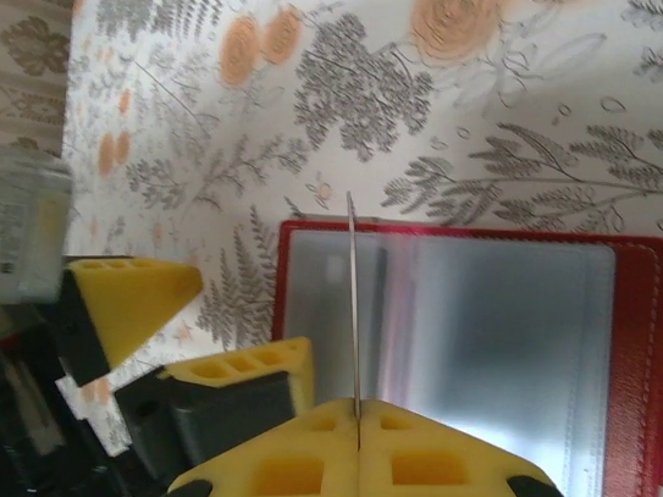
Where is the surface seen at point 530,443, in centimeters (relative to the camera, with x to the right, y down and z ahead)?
(6.0, 5.9, 14.1)

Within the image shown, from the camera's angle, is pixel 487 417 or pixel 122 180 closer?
pixel 487 417

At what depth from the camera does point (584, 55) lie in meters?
0.133

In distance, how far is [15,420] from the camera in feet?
0.463

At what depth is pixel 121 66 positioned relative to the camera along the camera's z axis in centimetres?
41.0

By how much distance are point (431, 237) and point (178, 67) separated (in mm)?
243

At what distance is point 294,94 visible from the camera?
233 mm

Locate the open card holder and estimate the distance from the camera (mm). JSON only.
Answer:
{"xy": [661, 352], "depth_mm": 117}

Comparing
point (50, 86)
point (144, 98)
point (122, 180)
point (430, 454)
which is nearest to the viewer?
point (430, 454)

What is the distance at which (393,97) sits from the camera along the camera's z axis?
186 mm

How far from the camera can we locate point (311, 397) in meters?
0.173

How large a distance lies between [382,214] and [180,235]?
0.175 metres

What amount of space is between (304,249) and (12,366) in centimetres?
11.6

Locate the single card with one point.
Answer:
[353, 303]

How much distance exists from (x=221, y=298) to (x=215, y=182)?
0.069 metres

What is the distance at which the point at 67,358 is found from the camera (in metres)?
0.225

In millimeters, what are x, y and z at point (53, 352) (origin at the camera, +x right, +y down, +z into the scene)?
(-99, 37, 174)

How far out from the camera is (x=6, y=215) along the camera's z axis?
134mm

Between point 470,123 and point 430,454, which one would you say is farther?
point 470,123
